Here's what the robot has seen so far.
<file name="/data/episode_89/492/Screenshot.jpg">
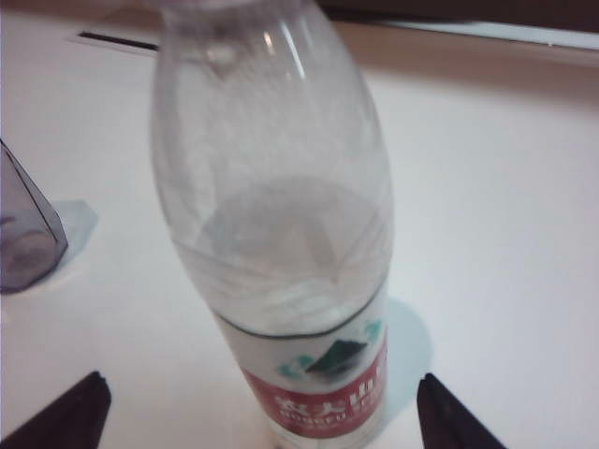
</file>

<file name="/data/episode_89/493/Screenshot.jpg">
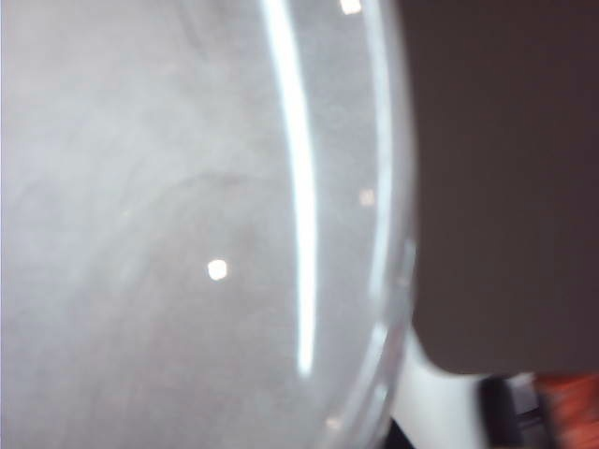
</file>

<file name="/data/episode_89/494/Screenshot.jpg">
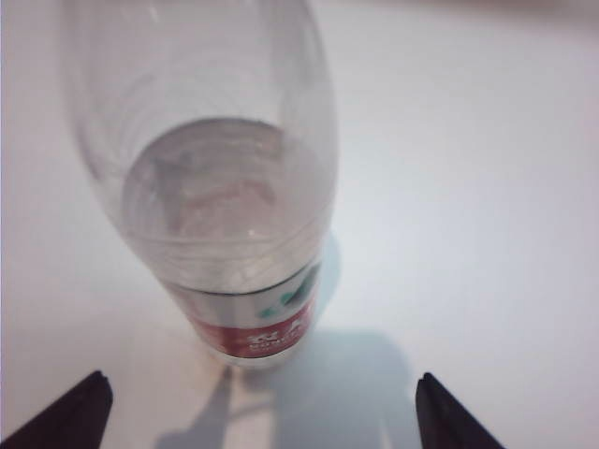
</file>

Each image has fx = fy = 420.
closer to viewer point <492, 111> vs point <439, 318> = Point <439, 318>
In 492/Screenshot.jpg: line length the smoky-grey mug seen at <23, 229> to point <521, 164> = 0.356 meters
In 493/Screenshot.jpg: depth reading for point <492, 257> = 0.412 meters
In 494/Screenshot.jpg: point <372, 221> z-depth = 0.270 meters
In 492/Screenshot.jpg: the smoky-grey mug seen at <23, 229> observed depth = 0.283 meters
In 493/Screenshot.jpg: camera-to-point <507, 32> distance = 0.329 meters
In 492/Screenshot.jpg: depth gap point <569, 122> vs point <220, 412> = 0.119 meters
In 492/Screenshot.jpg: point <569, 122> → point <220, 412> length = 0.340 meters
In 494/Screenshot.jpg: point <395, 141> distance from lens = 0.298 meters
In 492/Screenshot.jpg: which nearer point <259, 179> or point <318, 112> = Point <259, 179>
